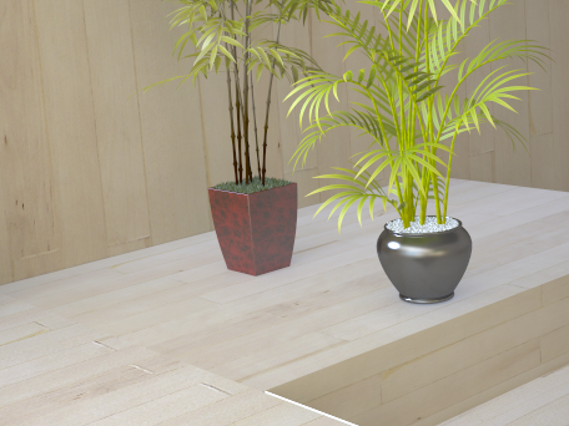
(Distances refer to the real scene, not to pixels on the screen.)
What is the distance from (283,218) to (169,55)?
81cm

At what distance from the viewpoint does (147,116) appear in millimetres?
3810

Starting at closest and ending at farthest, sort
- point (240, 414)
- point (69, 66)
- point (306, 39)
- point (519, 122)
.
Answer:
point (240, 414) → point (69, 66) → point (306, 39) → point (519, 122)

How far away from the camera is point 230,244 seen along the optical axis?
11.3ft

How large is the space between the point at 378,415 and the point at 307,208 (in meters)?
1.66

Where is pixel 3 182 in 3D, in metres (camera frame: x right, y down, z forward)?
(-0.89, -0.10, 3.48)

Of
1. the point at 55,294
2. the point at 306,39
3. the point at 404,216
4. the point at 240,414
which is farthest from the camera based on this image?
the point at 306,39

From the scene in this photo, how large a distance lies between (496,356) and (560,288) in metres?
0.32

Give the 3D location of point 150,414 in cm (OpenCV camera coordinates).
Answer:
(-29, 43, 240)

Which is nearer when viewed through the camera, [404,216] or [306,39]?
[404,216]

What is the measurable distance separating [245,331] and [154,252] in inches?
38.8

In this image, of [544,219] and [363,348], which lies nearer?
[363,348]

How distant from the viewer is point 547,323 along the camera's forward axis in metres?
3.16

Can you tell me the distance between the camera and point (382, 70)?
9.93 feet

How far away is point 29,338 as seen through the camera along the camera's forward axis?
2.97m

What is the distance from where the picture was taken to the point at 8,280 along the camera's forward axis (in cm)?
353

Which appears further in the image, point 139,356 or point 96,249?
point 96,249

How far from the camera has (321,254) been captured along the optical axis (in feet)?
11.8

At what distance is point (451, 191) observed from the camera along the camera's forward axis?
444 centimetres

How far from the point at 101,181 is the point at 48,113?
309 mm

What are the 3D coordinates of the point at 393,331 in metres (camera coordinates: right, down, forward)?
(0.27, 0.30, 2.81)

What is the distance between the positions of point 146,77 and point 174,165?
33cm

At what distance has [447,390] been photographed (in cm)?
290
